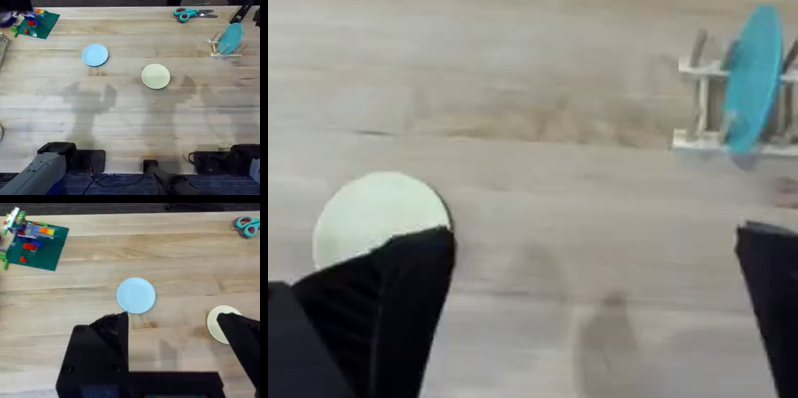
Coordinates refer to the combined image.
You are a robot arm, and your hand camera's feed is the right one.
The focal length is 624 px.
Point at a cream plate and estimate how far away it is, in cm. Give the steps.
Pixel: (371, 212)
Edge pixels: (313, 230), (435, 193)
Size in pixels = sqrt((435 - 313)**2 + (230 - 193)**2) = 127 px
Actual size ~ 10.8 cm
Distance = focal length * actual size / size in pixels = 624 * 10.8 / 127 = 53.1 cm
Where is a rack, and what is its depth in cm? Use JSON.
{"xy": [703, 106], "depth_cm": 53.2}
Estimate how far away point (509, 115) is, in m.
0.549
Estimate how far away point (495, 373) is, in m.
0.493
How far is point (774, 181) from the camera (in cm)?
52.3
